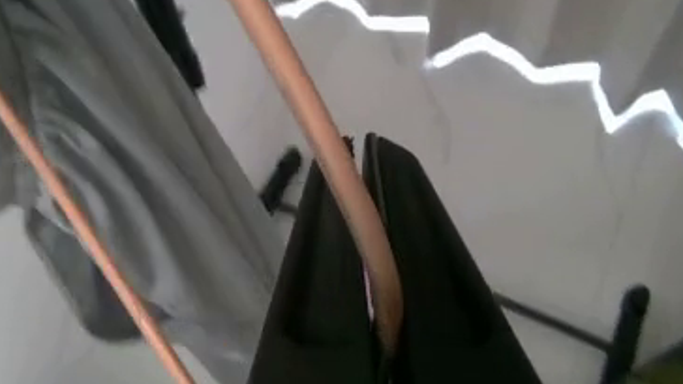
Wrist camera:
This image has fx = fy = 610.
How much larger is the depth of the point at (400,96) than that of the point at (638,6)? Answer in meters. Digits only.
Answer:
0.25
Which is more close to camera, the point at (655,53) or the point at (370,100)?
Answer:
point at (655,53)
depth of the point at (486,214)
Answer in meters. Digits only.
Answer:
1.24
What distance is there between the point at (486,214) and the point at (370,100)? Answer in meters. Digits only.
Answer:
0.37
